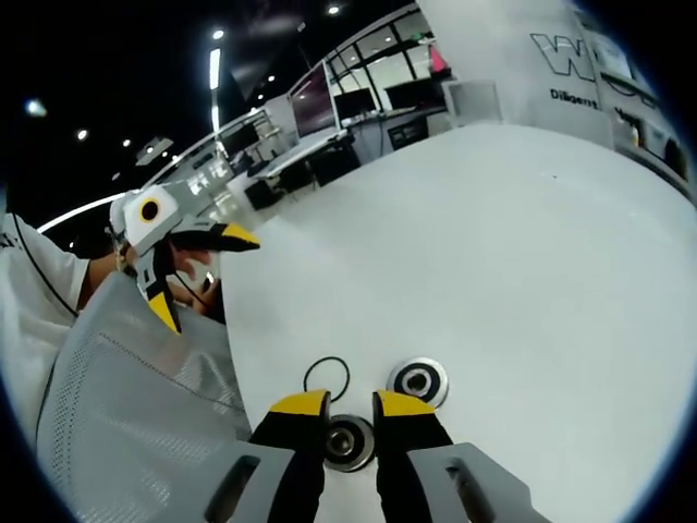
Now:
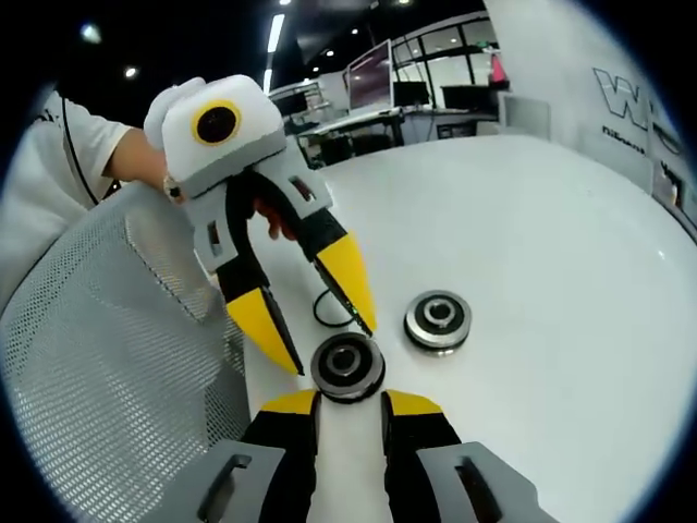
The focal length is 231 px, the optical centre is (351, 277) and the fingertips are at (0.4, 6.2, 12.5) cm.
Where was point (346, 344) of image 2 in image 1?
[339, 427]
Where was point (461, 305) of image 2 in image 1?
[436, 371]
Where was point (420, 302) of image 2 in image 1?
[398, 373]
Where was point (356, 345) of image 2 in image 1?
[347, 427]
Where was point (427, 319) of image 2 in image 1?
[406, 392]
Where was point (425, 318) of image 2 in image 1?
[404, 391]
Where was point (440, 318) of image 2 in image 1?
[418, 389]
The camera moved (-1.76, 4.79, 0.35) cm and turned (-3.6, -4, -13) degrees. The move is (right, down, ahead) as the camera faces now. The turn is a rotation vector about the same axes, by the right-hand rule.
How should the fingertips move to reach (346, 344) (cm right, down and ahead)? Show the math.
Match in image 1: (339, 427)
Lens distortion: too large to triangulate
Depth ≈ 13.2 cm
Right of the camera ≈ -0.3 cm
Down from the camera ≈ 4.0 cm
Offset = (right, down, depth) - fingertips = (-0.3, 4.0, 13.2) - (0.4, 6.2, 12.5) = (-0.7, -2.2, 0.7) cm
Between the fingers? no
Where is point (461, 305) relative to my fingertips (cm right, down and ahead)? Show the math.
Match in image 1: (436, 371)
Lens distortion: too large to triangulate
Depth ≈ 13.2 cm
Right of the camera ≈ 6.9 cm
Down from the camera ≈ 1.8 cm
Offset = (right, down, depth) - fingertips = (6.9, 1.8, 13.2) - (0.4, 6.2, 12.5) = (6.5, -4.4, 0.7) cm
Between the fingers? no
